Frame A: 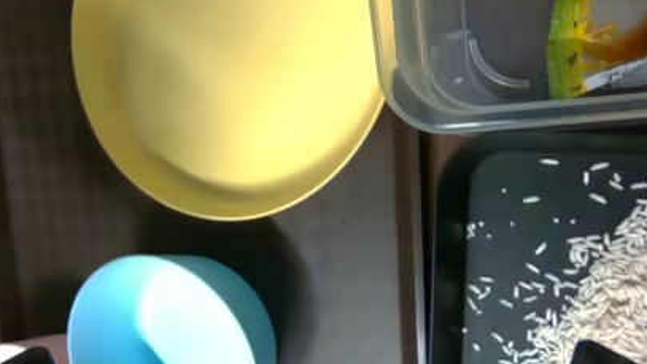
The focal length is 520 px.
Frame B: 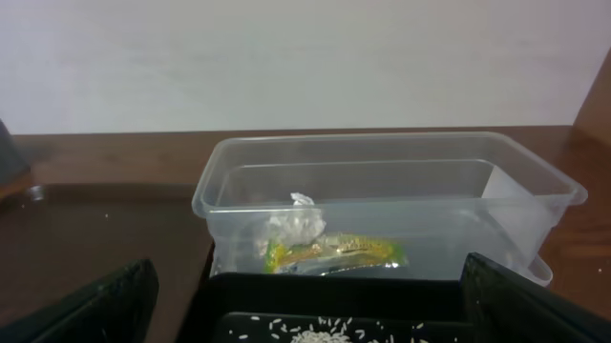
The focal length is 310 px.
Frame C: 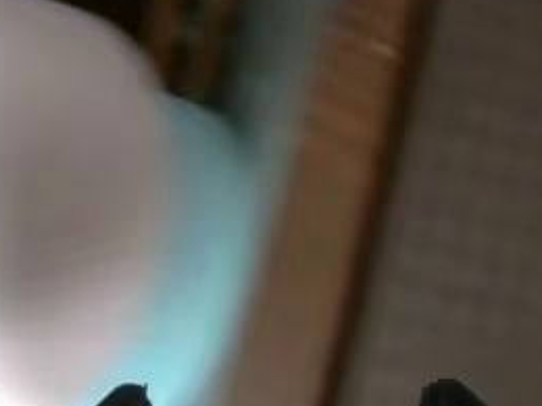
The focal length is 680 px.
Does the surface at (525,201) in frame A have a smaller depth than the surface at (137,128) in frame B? Yes.
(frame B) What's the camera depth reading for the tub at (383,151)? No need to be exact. 35 centimetres.
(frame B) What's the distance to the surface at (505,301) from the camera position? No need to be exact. 8 centimetres.
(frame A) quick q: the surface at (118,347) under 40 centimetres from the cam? Yes.
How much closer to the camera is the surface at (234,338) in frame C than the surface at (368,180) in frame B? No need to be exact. 9 centimetres.
